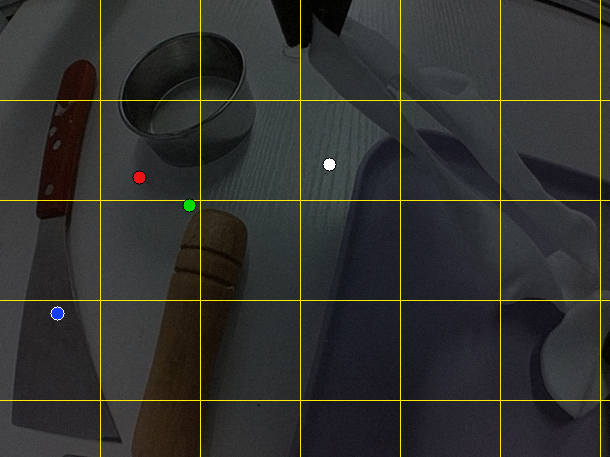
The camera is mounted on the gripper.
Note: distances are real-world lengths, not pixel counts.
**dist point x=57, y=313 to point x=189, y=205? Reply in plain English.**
The distance is about 9.8 cm.

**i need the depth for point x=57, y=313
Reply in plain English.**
The depth is 16.7 cm.

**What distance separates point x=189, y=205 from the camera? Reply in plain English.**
Close to 18.3 cm.

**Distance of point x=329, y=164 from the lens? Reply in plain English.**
18.5 cm or so.

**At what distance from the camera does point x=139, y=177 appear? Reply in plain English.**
About 19.0 cm from the camera.

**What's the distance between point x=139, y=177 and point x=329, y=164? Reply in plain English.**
Approximately 10.6 cm.

